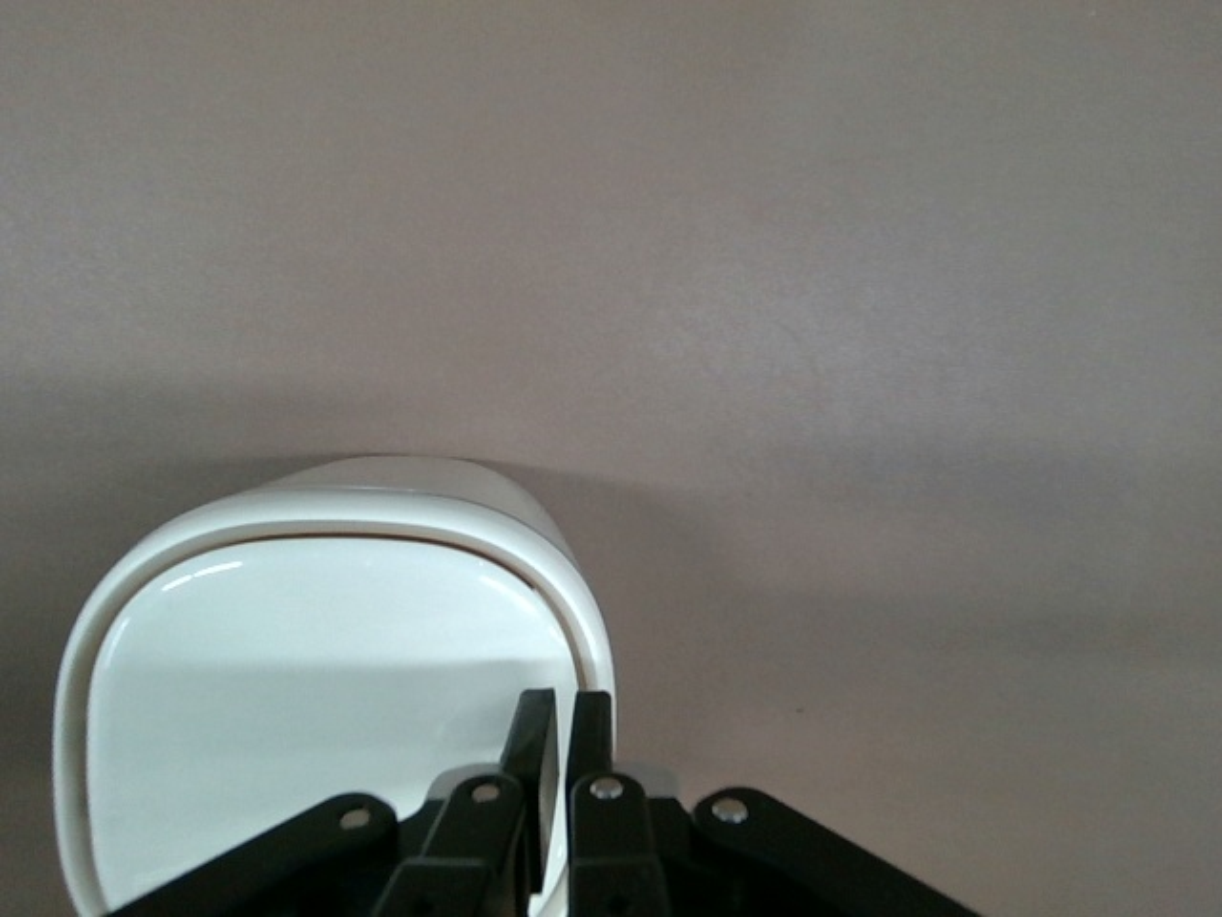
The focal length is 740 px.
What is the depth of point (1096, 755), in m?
0.365
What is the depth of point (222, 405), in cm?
28.9
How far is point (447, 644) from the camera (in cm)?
17.7
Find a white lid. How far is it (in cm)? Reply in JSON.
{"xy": [337, 629], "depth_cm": 17.3}
